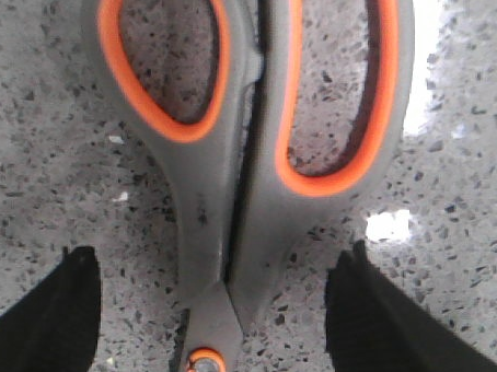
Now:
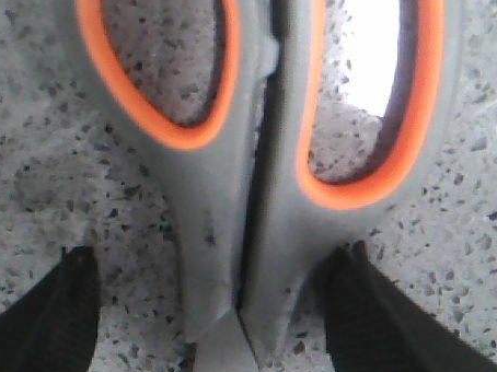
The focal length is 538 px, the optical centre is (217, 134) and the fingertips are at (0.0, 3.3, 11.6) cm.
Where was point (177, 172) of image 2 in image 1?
[177, 161]
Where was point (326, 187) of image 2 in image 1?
[303, 178]
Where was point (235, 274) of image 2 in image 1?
[224, 249]
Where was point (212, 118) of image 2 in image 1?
[207, 117]
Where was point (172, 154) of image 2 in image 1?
[173, 146]
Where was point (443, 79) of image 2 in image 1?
[398, 89]
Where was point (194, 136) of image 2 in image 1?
[192, 131]
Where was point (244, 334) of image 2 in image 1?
[231, 303]
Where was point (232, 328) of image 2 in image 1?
[221, 298]
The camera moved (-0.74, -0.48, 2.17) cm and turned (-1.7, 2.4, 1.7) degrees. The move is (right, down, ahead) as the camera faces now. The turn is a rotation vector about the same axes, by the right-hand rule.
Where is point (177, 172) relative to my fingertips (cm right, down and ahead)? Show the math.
Same point in image 1: (177, 161)
Lens distortion: small
Without the rotation = (177, 161) rotated by (1.7, -2.4, -1.7) degrees = (155, 147)
Shift in y = 147 - 172 = -25 px
Pixels from centre = 147 - 134 = 13 px
Depth = (focal length * move down - pixels from centre * move ahead) / shift = (538 * (-0.48) - 13 * 2.17) / (-25) = (-258.24 - 28.21) / (-25) = -286.45 / (-25) = 11.5 cm
Right of the camera = (x - centre x) * depth / focal length = (177 - 217) * 11.5 / 538 = -0.9 cm
Down from the camera = (y - centre y) * depth / focal length = (172 - 134) * 11.5 / 538 = 0.8 cm
Offset = (right, down, depth) - fingertips = (-0.9, 0.8, 11.5) - (0.0, 3.3, 11.6) = (-0.9, -2.5, -0.1) cm
Would closing now pinch that exact spot? no
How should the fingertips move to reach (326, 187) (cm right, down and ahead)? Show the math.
Same point in image 1: (303, 178)
Lens distortion: small
Without the rotation = (303, 178) rotated by (1.7, -2.4, -1.7) degrees = (281, 160)
Shift in x = 281 - 326 = -45 px
Pixels from centre = 281 - 217 = 64 px
Depth = (focal length * move right - pixels from centre * move ahead) / shift = (538 * (-0.74) - 64 * 2.17) / (-45) = (-398.12 - 138.88) / (-45) = -537 / (-45) = 11.9 cm
Right of the camera = (x - centre x) * depth / focal length = (326 - 217) * 11.9 / 538 = 2.4 cm
Down from the camera = (y - centre y) * depth / focal length = (187 - 134) * 11.9 / 538 = 1.2 cm
Offset = (right, down, depth) - fingertips = (2.4, 1.2, 11.9) - (0.0, 3.3, 11.6) = (2.4, -2.1, 0.3) cm
Would closing now pinch that exact spot? no
